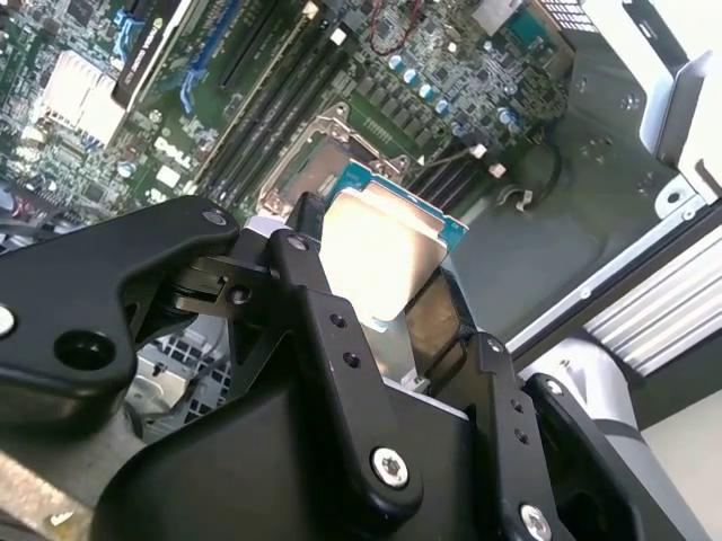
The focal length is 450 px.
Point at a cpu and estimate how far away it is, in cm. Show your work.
Position in the image: (378, 253)
Edge pixels: (325, 218), (427, 282)
Size in the image = sqrt((427 - 325)^2 + (282 - 218)^2) = 120 px
Real size: about 4.1 cm
Depth = focal length * real size / size in the image = 450 * 4.1 / 120 = 15.4 cm
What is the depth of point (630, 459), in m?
0.339
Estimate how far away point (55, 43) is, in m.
0.273
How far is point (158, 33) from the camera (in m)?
0.210
